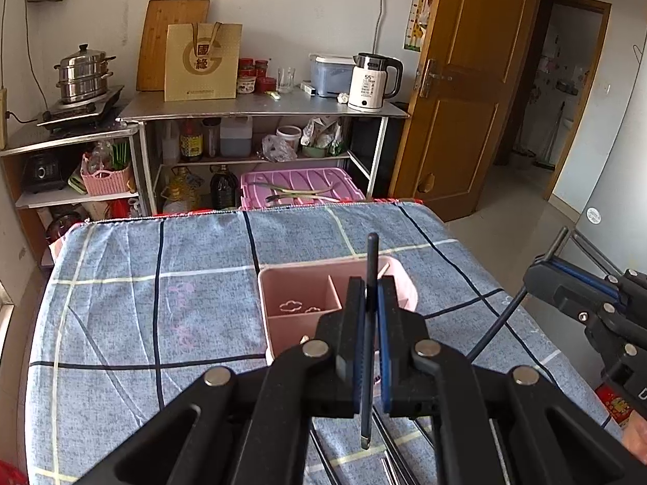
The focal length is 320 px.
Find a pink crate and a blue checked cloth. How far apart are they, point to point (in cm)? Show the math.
Pink crate: pixel (340, 187), depth: about 149.2 cm
Blue checked cloth: pixel (174, 283), depth: about 39.5 cm
Gap in the image plane: about 24.7 cm
Depth gap = 149.2 - 39.5 = 109.7 cm
Straight-line distance = sqrt(gap in the image plane^2 + depth gap^2) = sqrt(24.7^2 + 109.7^2) = 112.4 cm
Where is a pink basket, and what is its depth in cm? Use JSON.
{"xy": [105, 182], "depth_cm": 89.2}
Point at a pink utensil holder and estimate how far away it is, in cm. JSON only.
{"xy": [314, 283], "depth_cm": 31.9}
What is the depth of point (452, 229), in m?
1.974
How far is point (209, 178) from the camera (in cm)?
148.0
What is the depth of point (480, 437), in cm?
4.8
